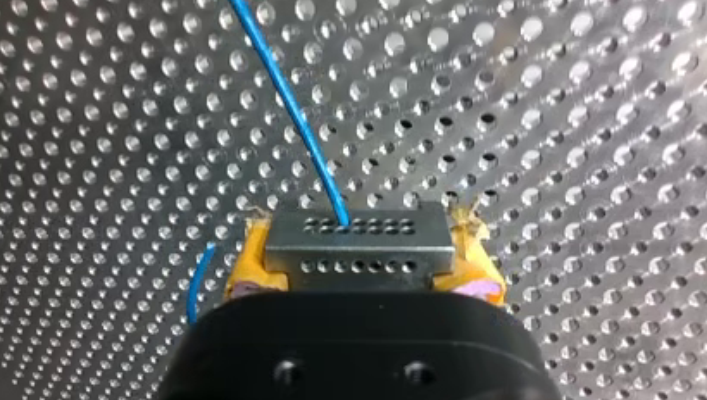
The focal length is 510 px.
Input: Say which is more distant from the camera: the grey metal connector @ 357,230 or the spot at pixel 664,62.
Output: spot at pixel 664,62
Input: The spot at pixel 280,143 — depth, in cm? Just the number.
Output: 27.7
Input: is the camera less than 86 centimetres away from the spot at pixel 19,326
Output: yep
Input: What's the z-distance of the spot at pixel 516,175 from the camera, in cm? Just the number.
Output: 25.3
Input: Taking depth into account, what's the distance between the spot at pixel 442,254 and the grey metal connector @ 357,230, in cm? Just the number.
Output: 2.1
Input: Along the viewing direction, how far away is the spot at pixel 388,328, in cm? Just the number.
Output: 8.0
